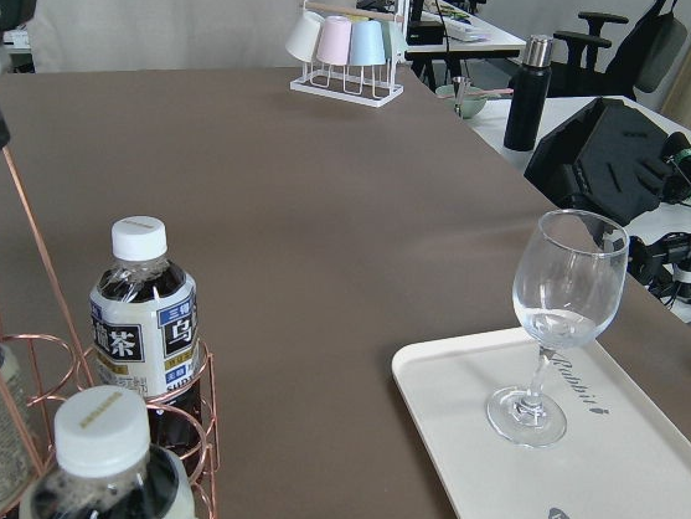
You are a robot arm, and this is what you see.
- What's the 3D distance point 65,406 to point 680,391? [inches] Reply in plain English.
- Best guess: 21.6in.
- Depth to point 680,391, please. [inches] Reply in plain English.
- Its depth is about 22.0in.
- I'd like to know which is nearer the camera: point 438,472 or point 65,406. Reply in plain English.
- I'd say point 65,406.
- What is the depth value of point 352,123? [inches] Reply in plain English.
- It's about 44.6in away.
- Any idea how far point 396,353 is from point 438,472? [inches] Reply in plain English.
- Around 5.3in.
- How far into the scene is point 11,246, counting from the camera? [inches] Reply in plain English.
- Estimated at 28.5in.
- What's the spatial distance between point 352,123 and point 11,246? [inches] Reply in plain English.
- 25.5in
